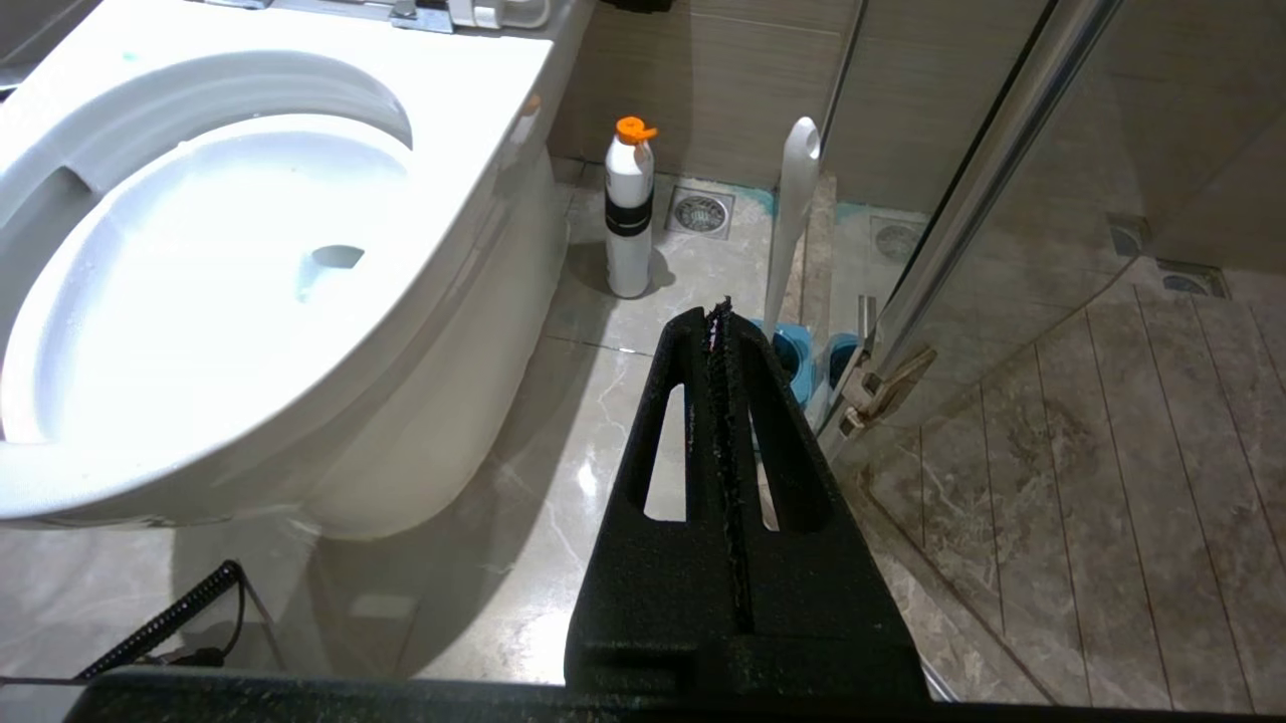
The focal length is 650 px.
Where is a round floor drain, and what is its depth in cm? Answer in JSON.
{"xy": [698, 212], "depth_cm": 98.7}
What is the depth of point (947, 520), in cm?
70.1
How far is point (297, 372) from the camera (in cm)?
37.1
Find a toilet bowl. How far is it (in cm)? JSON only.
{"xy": [283, 234], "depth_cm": 63.7}
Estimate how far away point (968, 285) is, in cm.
36.6
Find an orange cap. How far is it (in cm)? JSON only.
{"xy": [631, 134], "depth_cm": 69.4}
